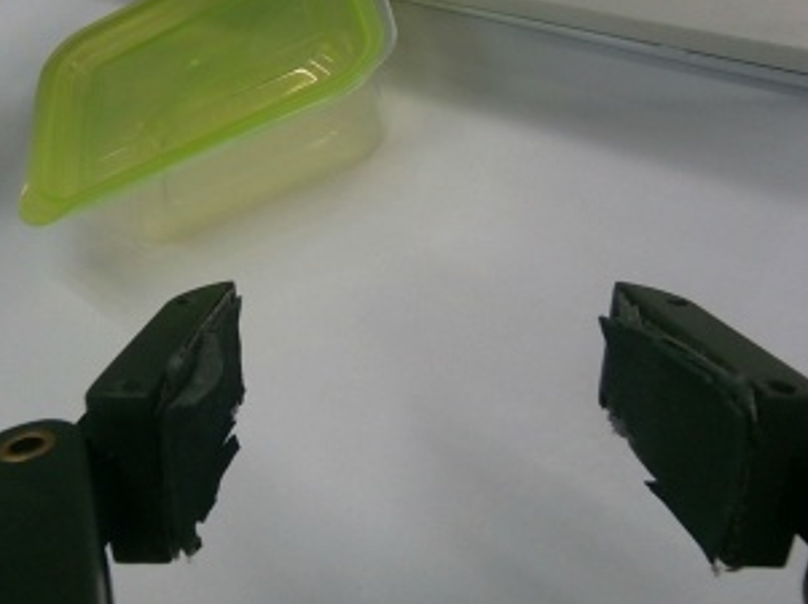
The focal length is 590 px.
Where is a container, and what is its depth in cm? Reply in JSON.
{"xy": [208, 92], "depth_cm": 22.3}
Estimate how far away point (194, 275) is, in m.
0.245
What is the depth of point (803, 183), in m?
0.180
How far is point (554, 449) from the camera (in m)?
0.170
